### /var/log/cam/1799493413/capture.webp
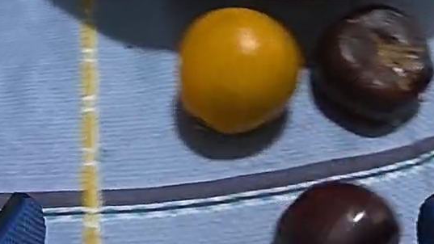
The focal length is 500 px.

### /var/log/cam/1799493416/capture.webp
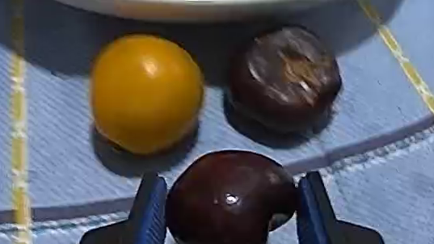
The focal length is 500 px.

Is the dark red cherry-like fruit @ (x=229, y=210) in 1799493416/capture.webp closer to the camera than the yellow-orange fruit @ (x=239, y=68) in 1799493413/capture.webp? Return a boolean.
true
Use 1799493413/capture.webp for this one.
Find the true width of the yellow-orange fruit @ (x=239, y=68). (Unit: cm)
3.6 cm
